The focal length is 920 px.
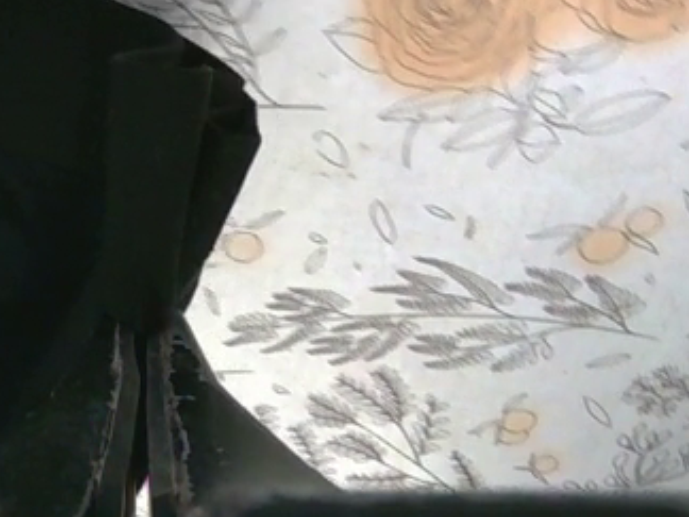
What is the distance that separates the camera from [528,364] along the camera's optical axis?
26.7 centimetres

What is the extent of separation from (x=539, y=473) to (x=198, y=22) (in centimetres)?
17.2

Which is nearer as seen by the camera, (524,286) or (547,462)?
(524,286)

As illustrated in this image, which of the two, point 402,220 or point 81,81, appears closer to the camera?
point 81,81

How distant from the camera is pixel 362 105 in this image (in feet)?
0.70

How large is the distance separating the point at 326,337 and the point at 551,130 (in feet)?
0.25

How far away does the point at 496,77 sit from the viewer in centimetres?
21.6

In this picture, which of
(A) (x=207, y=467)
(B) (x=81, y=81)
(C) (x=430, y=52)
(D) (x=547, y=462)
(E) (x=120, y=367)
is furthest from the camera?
(D) (x=547, y=462)

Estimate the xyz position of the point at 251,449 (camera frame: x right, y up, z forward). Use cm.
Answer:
(-0.9, -1.8, 8.9)

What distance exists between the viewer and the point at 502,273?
0.814 ft

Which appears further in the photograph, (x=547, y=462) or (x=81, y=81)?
(x=547, y=462)

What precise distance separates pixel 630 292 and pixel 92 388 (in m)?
0.18

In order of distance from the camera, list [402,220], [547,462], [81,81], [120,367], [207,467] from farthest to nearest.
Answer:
[547,462], [402,220], [81,81], [120,367], [207,467]

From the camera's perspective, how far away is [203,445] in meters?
0.09

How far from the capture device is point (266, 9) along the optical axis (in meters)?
0.20

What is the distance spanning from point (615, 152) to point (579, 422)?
0.284ft

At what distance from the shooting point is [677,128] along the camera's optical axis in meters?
0.23

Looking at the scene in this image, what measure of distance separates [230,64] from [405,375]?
0.342 ft

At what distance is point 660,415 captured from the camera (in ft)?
0.93

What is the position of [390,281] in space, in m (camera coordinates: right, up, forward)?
(0.011, -0.006, 0.244)

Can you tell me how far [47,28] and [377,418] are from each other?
0.15 metres

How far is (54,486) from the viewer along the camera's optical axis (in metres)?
0.08

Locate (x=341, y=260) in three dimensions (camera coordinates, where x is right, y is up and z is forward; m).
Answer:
(-0.002, 0.000, 0.238)
